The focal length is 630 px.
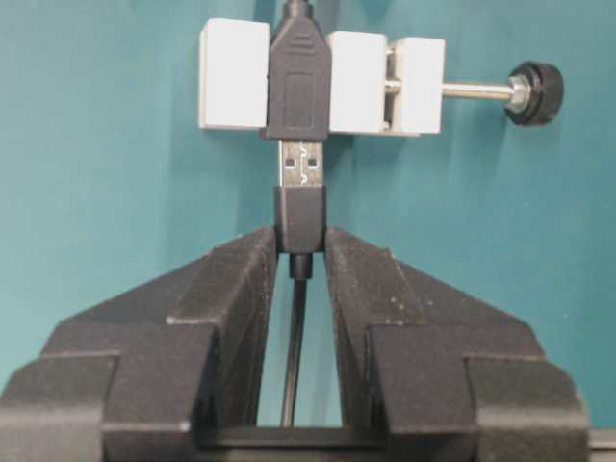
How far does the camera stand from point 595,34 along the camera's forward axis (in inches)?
3.28

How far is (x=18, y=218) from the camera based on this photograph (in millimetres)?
62

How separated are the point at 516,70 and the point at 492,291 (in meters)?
0.03

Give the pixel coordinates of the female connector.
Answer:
(299,87)

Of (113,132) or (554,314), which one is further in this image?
(554,314)

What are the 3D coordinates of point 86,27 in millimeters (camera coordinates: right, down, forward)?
(-22, -21, 62)

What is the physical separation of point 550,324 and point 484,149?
2.7 cm

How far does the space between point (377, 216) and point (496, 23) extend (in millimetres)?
28

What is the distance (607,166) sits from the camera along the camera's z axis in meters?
0.09

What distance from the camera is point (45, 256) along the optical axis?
63 mm

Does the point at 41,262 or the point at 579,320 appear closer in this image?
the point at 41,262

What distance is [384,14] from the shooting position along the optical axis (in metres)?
0.07

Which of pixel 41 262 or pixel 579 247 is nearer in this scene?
pixel 41 262

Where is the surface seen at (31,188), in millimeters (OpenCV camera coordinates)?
(-27, -5, 62)

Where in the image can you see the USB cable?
[301,213]

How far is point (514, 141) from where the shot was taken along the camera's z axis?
0.08 metres

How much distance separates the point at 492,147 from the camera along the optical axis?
0.08 m

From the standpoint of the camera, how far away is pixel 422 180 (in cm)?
7.7

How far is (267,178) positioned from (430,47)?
0.075ft
